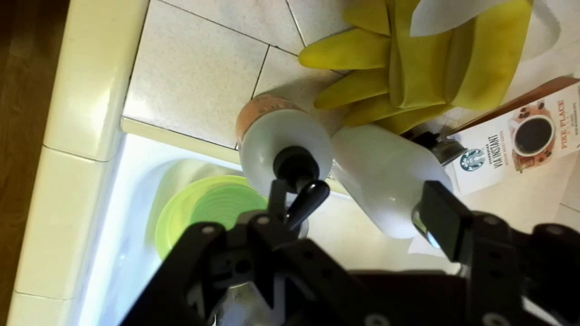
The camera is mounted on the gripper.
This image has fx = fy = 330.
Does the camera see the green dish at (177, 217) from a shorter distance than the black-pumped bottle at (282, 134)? no
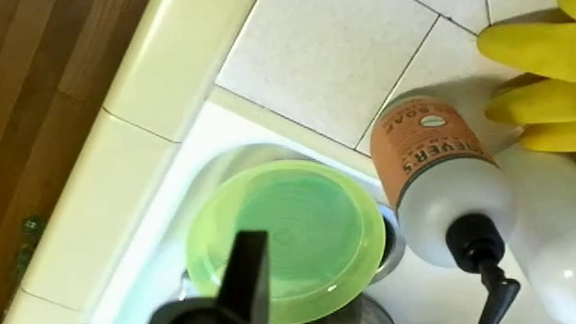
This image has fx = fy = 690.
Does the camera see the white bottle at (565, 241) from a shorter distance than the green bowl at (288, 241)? yes
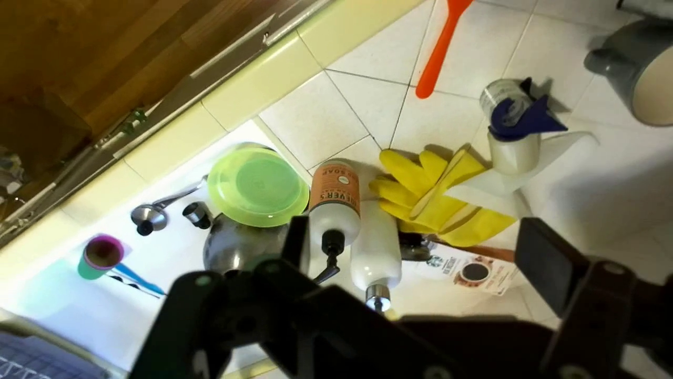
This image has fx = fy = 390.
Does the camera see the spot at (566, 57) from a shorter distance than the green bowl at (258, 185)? yes
